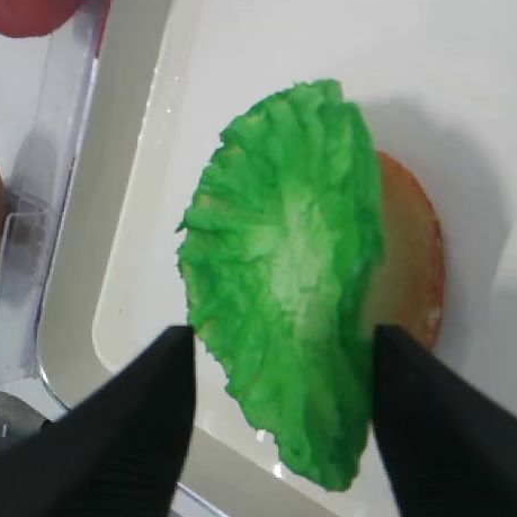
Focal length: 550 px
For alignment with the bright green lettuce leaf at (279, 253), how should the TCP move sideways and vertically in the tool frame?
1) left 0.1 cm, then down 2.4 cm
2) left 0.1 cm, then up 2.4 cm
2) left 0.1 cm, then up 2.4 cm

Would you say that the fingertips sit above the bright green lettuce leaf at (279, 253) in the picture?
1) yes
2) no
2) no

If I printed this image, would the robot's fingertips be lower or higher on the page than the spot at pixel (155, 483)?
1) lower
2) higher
2) higher

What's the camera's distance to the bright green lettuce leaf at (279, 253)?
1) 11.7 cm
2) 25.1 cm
1) 11.7 cm

